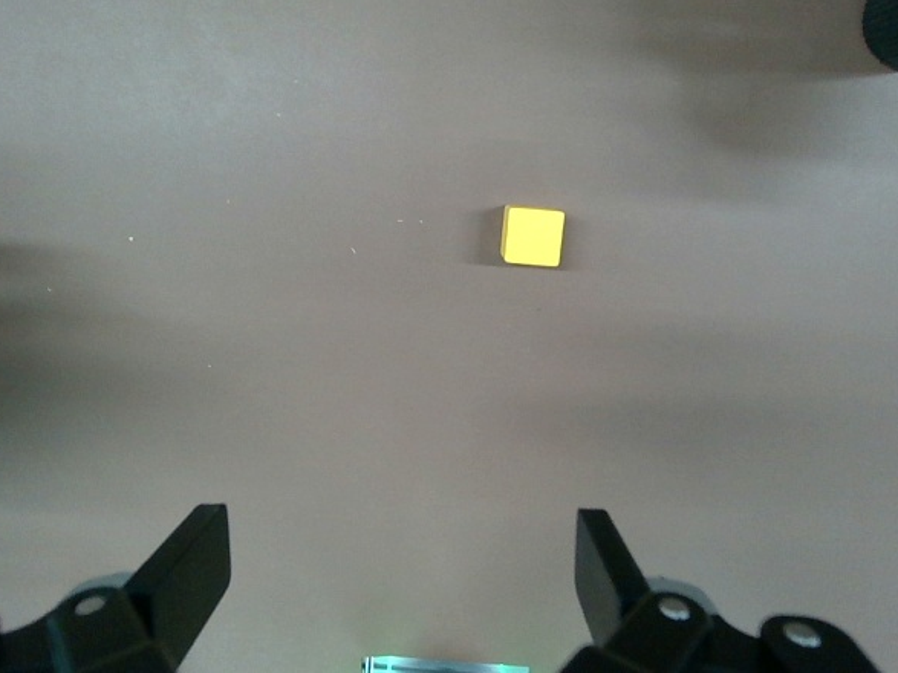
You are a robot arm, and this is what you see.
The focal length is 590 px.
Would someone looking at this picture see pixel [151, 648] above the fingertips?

no

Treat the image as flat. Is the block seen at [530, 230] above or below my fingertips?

above

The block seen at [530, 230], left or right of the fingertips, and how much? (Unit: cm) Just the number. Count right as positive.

8.8

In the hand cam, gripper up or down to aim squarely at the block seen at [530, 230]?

up

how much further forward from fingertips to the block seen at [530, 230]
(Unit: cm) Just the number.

38.0

